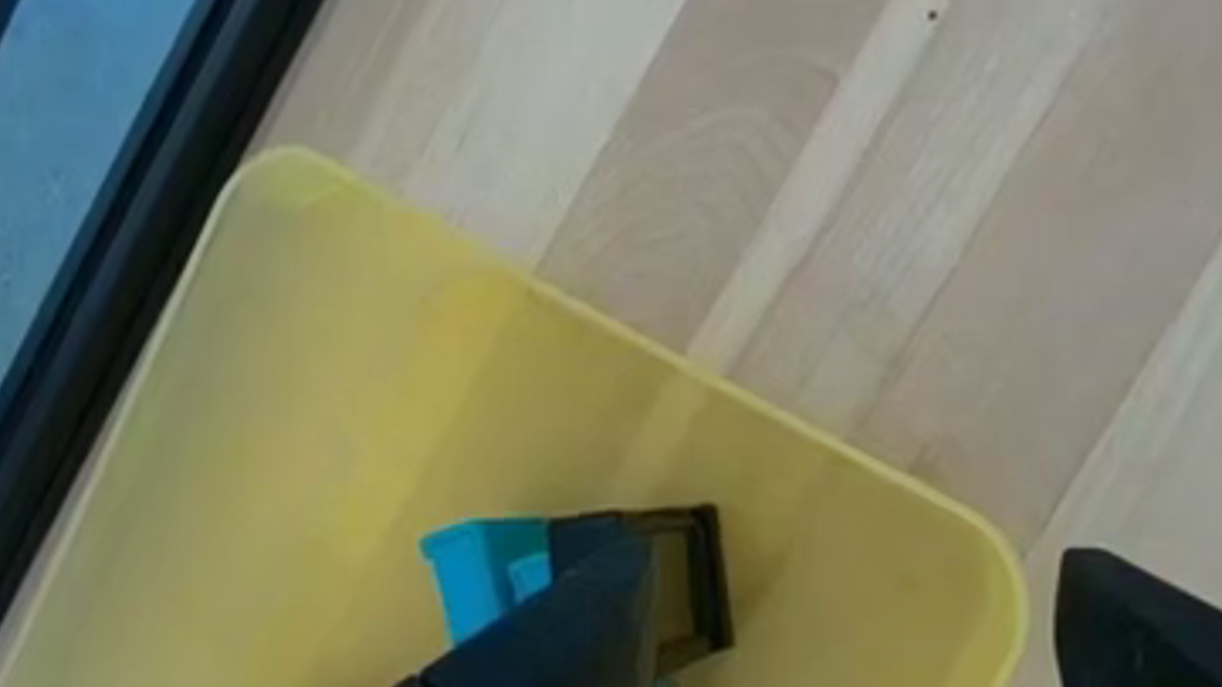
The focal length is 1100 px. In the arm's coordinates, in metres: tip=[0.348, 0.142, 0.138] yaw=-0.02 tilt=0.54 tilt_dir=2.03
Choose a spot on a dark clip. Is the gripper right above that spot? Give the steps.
Dark clip: at (685, 577)
Going straight down, the gripper lands at: (969, 559)
Error right in the image ≈ -0.062 m
Error up in the image ≈ -0.004 m
Image right, in the arm's axes = (cos(yaw), sin(yaw)) = (cos(-0.02), sin(-0.02)) = (1.000, -0.020)
Image up, in the arm's axes = (-sin(yaw), cos(yaw)) = (0.020, 1.000)
Move = error right * image right + error up * image up = -0.062 * (1.000, -0.020) + (-0.004) * (0.020, 1.000) = (-0.062, -0.003) m
Target = tip + move = (0.348, 0.142) + (-0.062, -0.003) = (0.286, 0.139) m
Length of the move = sqrt((-0.062)^2 + (-0.003)^2) = 0.062 m
Lined up (within 0.02 m)? 0.062 >= 0.02, so no
